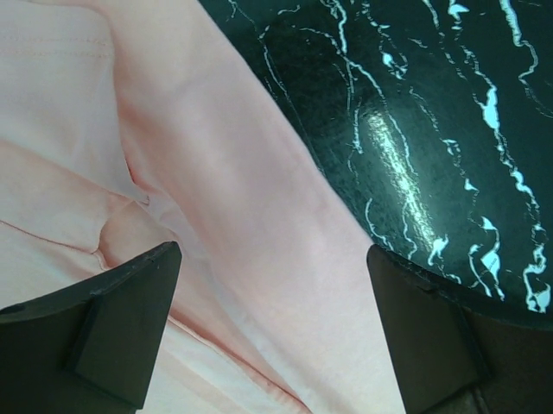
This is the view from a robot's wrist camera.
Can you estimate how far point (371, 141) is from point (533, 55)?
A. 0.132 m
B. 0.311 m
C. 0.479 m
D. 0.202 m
A.
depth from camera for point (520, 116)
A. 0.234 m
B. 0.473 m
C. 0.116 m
A.
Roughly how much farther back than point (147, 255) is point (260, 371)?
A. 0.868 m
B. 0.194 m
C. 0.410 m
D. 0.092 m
D.
